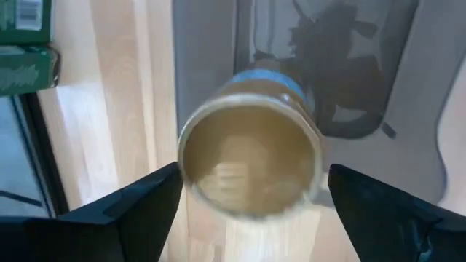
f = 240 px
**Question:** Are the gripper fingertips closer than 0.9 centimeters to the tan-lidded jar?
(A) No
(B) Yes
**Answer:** (A) No

